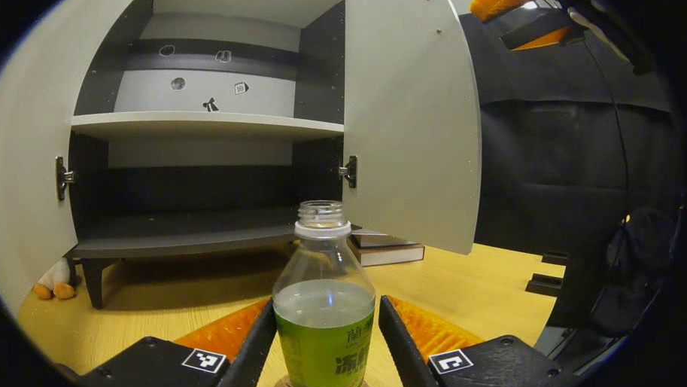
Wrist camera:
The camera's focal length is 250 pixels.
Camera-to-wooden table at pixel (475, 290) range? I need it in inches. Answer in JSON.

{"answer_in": 16.3}

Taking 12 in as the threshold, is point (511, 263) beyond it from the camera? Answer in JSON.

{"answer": true}

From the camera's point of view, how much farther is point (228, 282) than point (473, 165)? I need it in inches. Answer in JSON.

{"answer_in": 6.3}

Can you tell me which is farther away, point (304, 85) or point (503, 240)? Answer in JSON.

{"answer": "point (503, 240)"}

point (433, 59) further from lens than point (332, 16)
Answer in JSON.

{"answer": false}

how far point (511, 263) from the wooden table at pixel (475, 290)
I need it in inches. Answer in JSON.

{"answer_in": 8.3}

